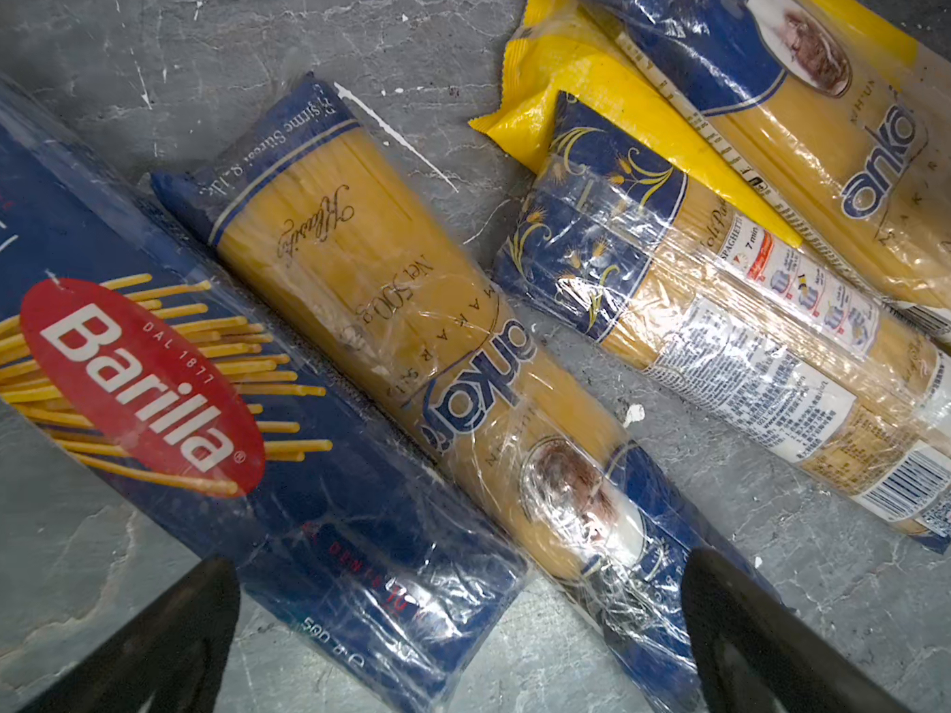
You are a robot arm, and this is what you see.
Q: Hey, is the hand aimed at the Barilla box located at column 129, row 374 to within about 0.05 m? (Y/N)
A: N
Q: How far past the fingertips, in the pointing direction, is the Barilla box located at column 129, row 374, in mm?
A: 53 mm
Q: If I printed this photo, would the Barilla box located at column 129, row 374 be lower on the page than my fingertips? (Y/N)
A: N
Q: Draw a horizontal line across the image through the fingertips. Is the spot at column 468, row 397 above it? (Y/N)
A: Y
